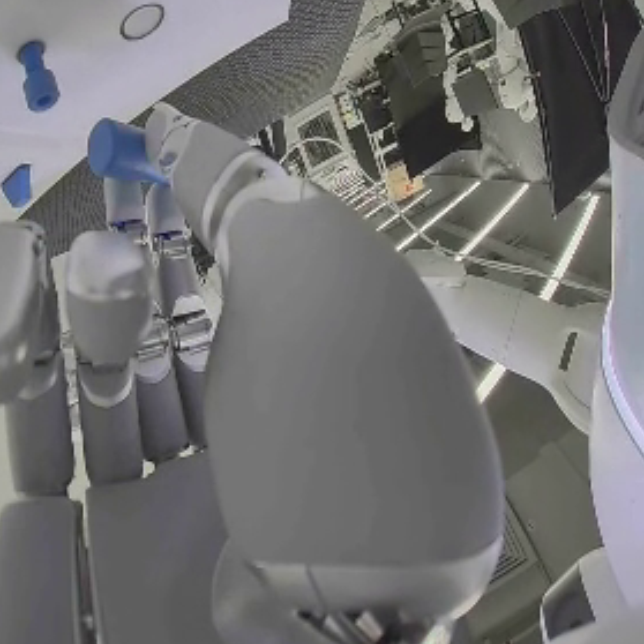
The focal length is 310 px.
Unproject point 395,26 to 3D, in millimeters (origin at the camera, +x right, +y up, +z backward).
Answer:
(604, 1576, -1740)

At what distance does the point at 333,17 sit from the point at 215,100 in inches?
5.21

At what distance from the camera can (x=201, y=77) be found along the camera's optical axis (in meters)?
0.20

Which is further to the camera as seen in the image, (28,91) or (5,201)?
(5,201)

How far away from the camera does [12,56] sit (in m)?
0.06

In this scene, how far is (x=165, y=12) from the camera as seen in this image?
97mm

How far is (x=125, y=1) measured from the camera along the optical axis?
7.6 cm

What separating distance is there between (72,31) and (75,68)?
0.02m

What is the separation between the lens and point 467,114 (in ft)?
6.34

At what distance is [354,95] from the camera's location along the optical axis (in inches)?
105.04

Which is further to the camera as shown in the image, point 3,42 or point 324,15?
point 324,15

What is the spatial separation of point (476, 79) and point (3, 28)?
241.2 centimetres

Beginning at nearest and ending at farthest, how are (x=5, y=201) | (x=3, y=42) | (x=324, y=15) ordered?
(x=3, y=42), (x=5, y=201), (x=324, y=15)

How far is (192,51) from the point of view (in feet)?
0.47

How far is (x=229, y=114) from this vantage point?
0.33m

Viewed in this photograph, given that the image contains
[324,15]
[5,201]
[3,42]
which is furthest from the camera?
[324,15]

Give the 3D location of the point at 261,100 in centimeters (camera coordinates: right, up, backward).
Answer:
(-6.9, 22.5, -34.6)

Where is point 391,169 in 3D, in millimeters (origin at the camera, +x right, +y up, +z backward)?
(748, 1212, -3020)

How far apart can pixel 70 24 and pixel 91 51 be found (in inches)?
0.94

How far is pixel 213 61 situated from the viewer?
173 millimetres

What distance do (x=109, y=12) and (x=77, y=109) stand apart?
0.07m

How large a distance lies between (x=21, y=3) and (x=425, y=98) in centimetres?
272.4
